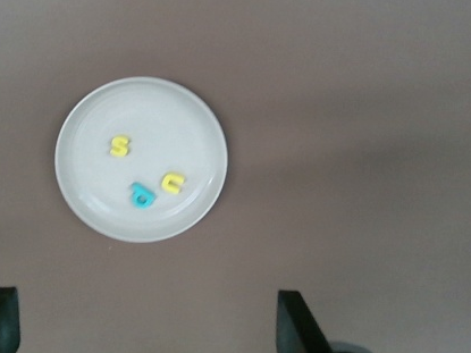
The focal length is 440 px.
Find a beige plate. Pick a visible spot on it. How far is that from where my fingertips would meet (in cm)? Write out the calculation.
Where the fingertips would meet: pixel (152, 300), depth ≈ 16.4 cm
Beige plate: pixel (99, 206), depth ≈ 53.5 cm
Ahead = object depth - fingertip depth = 53.5 - 16.4 = 37.1 cm
Right of the fingertips ≈ -8.9 cm
Down from the fingertips ≈ 2.0 cm
Straight-line distance = √(ahead² + right² + down²) = √(37.1² + (-8.9)² + 2.0²) = 38.2 cm
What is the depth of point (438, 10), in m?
0.499
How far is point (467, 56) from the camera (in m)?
0.514
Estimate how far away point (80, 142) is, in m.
0.515
